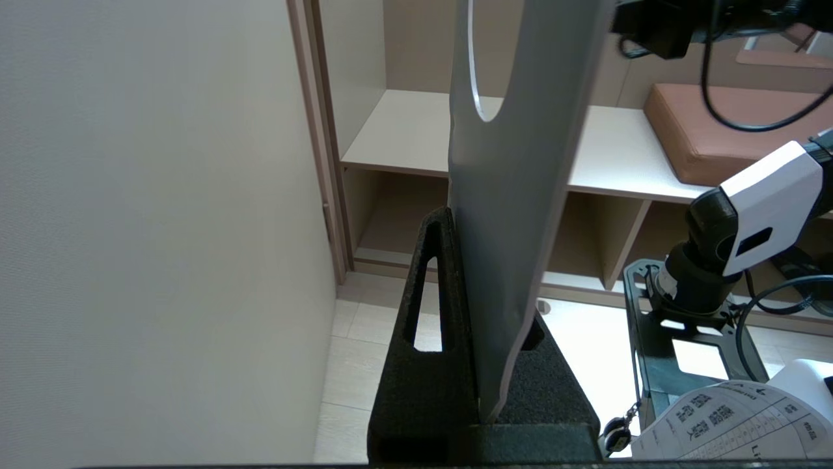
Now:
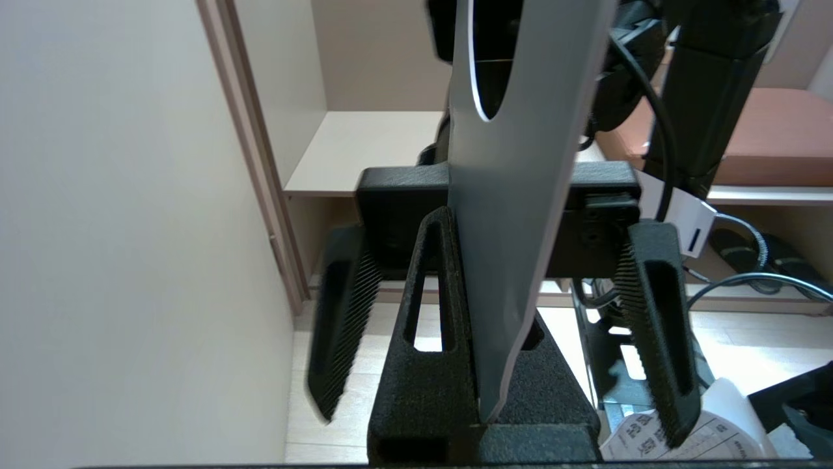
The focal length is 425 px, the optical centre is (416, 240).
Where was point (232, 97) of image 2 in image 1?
[303, 65]
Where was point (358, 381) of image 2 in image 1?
hidden
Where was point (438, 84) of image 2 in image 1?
[499, 70]
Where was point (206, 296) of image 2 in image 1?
[269, 249]
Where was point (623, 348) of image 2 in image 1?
[675, 341]
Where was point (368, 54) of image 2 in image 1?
[432, 35]
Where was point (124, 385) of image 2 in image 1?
[201, 314]
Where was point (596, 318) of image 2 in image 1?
[648, 309]
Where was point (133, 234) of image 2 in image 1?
[216, 179]
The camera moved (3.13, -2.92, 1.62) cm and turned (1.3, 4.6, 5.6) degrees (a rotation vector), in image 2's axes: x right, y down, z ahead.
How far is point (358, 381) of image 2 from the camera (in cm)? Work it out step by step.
Match in image 1: hidden, so can't triangulate
Depth ≈ 108.0 cm
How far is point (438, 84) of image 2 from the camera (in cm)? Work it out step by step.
Match in image 1: (499, 70)
Lens distortion: small
With the camera's turn undone = (499, 70) rotated by (-1.3, -4.6, -5.6) degrees = (447, 77)
Disparity in x = 447 - 438 = 9 px, too small to triangulate
Depth ≈ 132.3 cm
